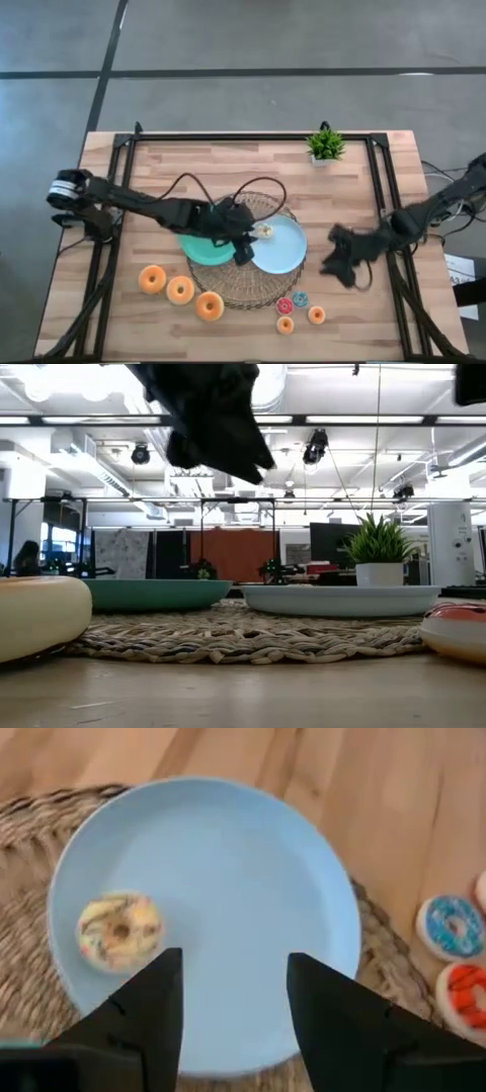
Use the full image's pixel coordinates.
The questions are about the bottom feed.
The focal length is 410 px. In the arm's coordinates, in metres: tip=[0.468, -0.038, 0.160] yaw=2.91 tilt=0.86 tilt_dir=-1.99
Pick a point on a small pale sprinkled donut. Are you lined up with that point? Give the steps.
Small pale sprinkled donut: at (118, 930)
Going straight down, the gripper lands at: (169, 1043)
Gap right in the picture: about -0.035 m
Gap up in the picture: about 0.056 m
Picture right, in the arm's axes = (cos(yaw), sin(yaw)) = (cos(2.91), sin(2.91)) = (-0.973, 0.230)
Picture up, in the arm's axes = (-sin(yaw), cos(yaw)) = (-0.230, -0.973)
Move = gap right * picture right + gap up * picture up = -0.035 * (-0.973, 0.230) + 0.056 * (-0.230, -0.973) = (0.021, -0.063) m
New position = tip + move = (0.468, -0.038) + (0.021, -0.063) = (0.489, -0.101) m
Distance to move = sqrt(0.021^2 + (-0.063)^2) = 0.066 m
Lined up (within 0.02 m)? 0.066 >= 0.02, so no
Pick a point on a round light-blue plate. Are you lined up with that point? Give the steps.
Round light-blue plate: at (264, 907)
Going straight down, the gripper lands at: (169, 1043)
Gap right in the picture: about 0.059 m
Gap up in the picture: about 0.087 m
Picture right, in the arm's axes = (cos(yaw), sin(yaw)) = (cos(2.91), sin(2.91)) = (-0.973, 0.230)
Picture up, in the arm's axes = (-sin(yaw), cos(yaw)) = (-0.230, -0.973)
Move = gap right * picture right + gap up * picture up = 0.059 * (-0.973, 0.230) + 0.087 * (-0.230, -0.973) = (-0.077, -0.071) m
New position = tip + move = (0.468, -0.038) + (-0.077, -0.071) = (0.391, -0.109) m
Distance to move = sqrt((-0.077)^2 + (-0.071)^2) = 0.105 m
Lined up (within 0.02 m)? 0.105 >= 0.02, so no
